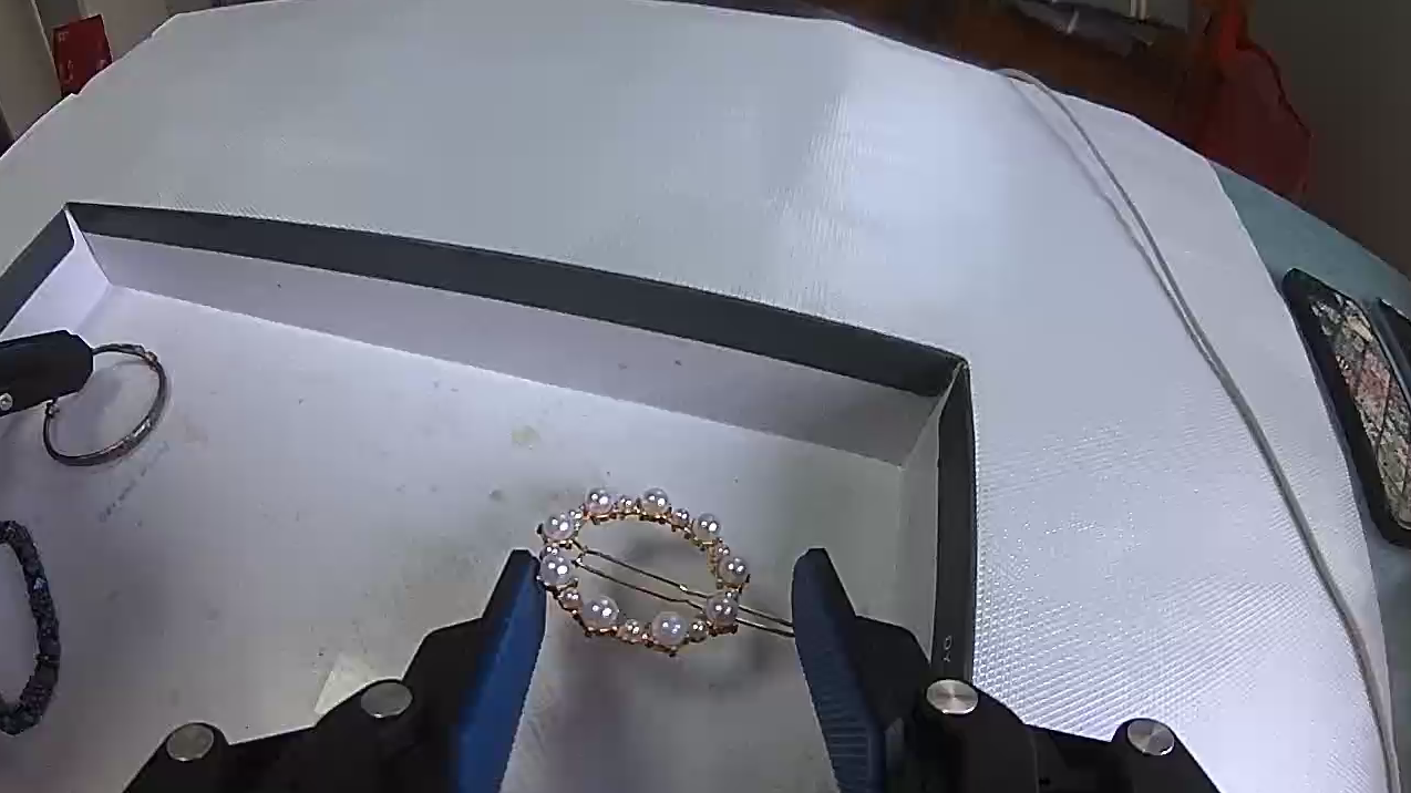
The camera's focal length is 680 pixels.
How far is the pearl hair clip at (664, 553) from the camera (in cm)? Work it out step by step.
Actual size: about 3.2 cm
Endpoints: (663, 652), (666, 494)
Size in the image = sqrt((666 - 663)^2 + (652 - 494)^2) = 158 px
Distance = focal length * actual size / size in the image = 680 * 3.2 / 158 = 13.8 cm
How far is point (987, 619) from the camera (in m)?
0.144
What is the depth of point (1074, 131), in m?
0.298
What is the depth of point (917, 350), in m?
0.139
